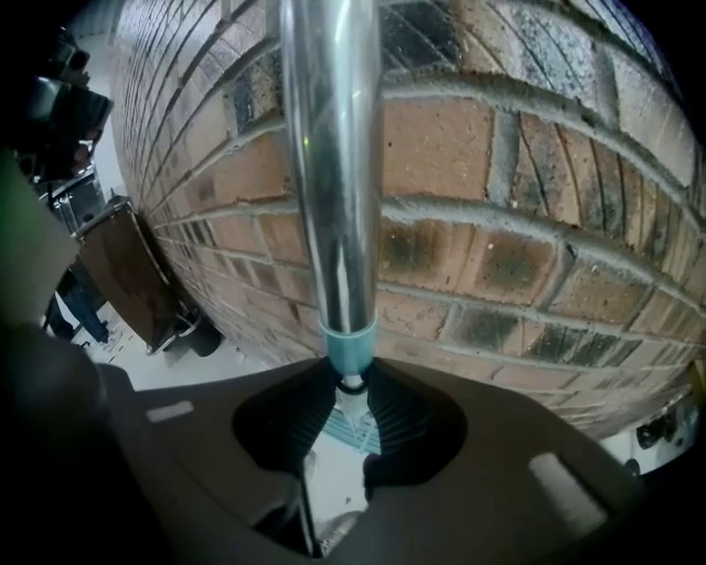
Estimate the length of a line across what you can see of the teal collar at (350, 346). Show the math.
True size ≈ 2.8 cm
Opposite edges: (325, 349), (375, 344)
Apparent size = √((375 - 325)² + (349 - 344)²) = 50 px
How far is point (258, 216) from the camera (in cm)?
14.2
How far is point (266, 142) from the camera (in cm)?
9.4
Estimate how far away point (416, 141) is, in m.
0.066
